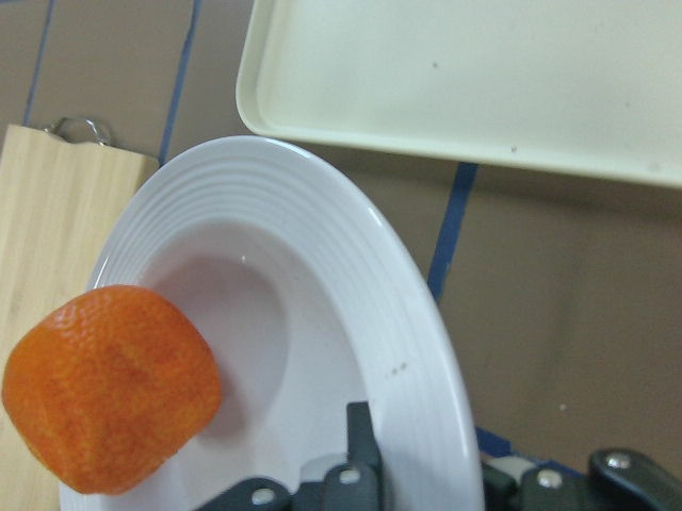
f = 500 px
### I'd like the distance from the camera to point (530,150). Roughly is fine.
23 centimeters or so.

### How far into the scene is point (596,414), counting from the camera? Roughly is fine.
Looks like 20 centimeters.

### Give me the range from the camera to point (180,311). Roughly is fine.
Close to 22 centimeters.

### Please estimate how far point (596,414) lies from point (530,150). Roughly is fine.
They're about 12 centimeters apart.

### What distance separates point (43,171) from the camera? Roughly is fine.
Around 47 centimeters.

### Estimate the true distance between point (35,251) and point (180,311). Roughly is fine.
It comes to 32 centimeters.

